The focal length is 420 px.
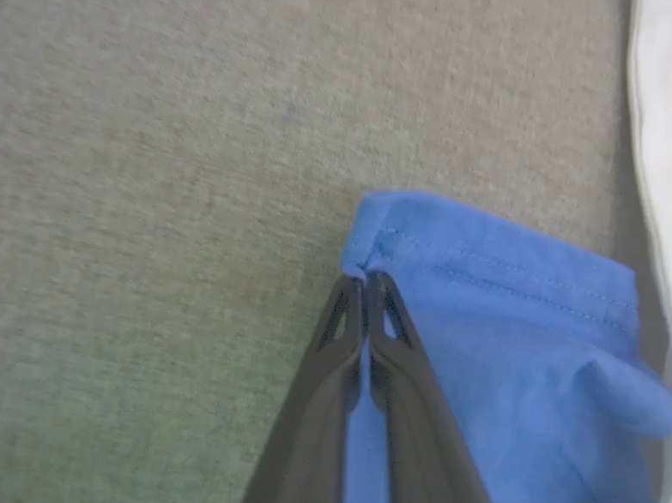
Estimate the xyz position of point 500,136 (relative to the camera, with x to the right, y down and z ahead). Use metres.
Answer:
(0.056, -0.039, 0.142)

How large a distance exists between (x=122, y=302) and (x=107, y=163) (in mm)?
39

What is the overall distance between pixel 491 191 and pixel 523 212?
1.4cm

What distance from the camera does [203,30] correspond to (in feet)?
0.416

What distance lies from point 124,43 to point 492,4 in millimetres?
121

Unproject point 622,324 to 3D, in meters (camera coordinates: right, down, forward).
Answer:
(0.102, 0.026, 0.146)

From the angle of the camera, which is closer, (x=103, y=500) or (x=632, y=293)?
(x=103, y=500)

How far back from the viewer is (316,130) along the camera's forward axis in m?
0.130

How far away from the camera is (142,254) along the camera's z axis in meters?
0.119

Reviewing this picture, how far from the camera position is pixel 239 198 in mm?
125

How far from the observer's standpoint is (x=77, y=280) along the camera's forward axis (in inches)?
4.55

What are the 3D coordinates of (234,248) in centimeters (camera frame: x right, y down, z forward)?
(-2.9, -0.1, 12.3)

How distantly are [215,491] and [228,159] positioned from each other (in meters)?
0.095

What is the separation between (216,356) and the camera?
0.120m

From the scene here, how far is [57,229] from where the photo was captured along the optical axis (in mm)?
116

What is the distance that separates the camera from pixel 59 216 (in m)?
0.116

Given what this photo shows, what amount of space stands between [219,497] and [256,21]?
0.141 metres

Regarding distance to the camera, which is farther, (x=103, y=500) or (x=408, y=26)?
(x=408, y=26)

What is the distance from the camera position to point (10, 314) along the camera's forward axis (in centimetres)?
11.2

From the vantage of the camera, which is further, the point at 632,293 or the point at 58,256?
the point at 632,293

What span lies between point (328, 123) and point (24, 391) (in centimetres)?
11.3
